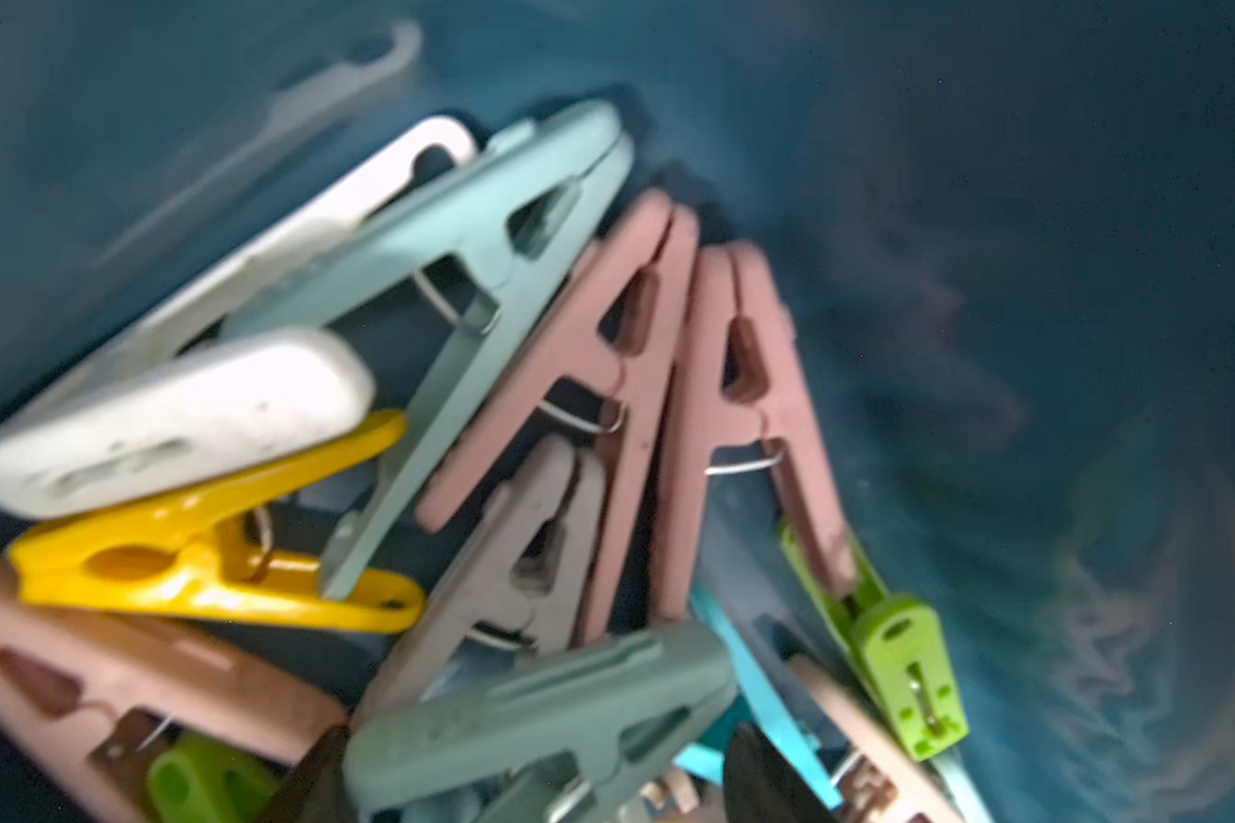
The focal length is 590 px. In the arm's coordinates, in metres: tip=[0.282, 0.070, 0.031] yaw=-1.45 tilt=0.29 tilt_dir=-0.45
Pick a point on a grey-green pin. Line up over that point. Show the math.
Grey-green pin: at (596, 694)
Spot straight below the gripper: (539, 756)
Offset right in the picture ~ 0.007 m
Offset up in the picture ~ 0.016 m
Picture right, in the arm's axes = (cos(yaw), sin(yaw)) = (cos(-1.45), sin(-1.45)) = (0.121, -0.993)
Picture up, in the arm's axes = (-sin(yaw), cos(yaw)) = (0.993, 0.121)
Move = offset right * picture right + offset up * picture up = 0.007 * (0.121, -0.993) + 0.016 * (0.993, 0.121) = (0.017, -0.005) m
New position = tip + move = (0.282, 0.070) + (0.017, -0.005) = (0.299, 0.065) m
Distance to move = sqrt(0.017**2 + (-0.005)**2) = 0.018 m
Lined up before moving (within 0.02 m)? 0.018 < 0.02, so yes
